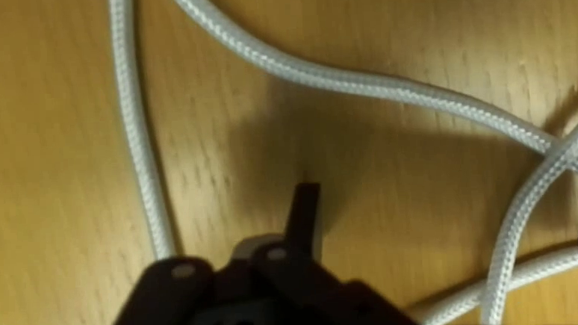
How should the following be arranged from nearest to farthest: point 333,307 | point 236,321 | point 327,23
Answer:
point 333,307
point 236,321
point 327,23

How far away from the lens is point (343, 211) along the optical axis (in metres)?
0.164

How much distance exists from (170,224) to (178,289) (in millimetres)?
61

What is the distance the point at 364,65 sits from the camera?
15.1 centimetres

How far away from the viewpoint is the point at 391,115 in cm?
15.5

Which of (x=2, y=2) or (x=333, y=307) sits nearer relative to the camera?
(x=333, y=307)

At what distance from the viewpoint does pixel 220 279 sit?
12.0 cm

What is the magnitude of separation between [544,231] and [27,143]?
15.4cm

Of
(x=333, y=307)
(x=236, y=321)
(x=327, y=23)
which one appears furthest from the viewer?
(x=327, y=23)

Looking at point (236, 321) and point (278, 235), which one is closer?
point (236, 321)

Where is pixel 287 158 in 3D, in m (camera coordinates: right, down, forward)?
(0.000, -0.001, 0.160)

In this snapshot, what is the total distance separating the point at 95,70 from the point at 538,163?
0.425 feet

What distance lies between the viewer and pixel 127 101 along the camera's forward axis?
0.155 metres

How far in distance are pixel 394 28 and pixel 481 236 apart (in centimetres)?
6.9

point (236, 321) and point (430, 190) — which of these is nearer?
point (236, 321)

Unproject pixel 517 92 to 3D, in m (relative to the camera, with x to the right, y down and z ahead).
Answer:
(0.066, -0.020, 0.151)

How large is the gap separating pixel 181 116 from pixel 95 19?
34 millimetres

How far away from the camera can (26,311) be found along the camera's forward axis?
0.178 metres

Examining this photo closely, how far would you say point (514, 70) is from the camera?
15.0 cm

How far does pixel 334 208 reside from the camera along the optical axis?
164 millimetres

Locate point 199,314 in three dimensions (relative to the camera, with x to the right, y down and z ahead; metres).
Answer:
(-0.016, 0.028, 0.106)

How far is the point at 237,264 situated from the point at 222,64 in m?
0.057

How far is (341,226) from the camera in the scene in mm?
166
